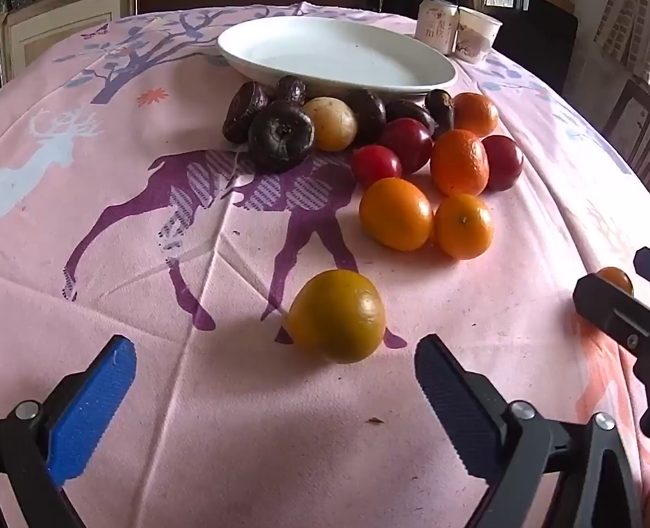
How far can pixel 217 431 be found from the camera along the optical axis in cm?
11.3

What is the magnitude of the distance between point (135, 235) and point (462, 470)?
0.644 ft

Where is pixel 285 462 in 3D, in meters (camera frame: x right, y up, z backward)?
(-0.012, -0.073, -0.110)

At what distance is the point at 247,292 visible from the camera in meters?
0.15

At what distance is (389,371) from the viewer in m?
0.14

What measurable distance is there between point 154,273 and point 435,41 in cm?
51.1

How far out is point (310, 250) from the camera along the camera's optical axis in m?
0.18

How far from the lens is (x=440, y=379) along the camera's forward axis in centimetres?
9.8

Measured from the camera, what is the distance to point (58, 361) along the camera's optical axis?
0.377 feet

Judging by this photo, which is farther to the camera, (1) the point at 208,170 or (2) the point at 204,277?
(1) the point at 208,170

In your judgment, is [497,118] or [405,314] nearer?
[405,314]

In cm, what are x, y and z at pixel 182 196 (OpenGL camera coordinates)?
(-8.5, 4.1, -18.9)

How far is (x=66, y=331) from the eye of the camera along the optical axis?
0.12m

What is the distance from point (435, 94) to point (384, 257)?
0.502 ft

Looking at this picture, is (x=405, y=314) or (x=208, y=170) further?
(x=208, y=170)

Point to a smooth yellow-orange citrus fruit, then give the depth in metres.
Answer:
(337, 316), 0.119 metres

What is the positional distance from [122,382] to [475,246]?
0.555 ft

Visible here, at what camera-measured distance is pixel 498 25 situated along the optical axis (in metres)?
0.38
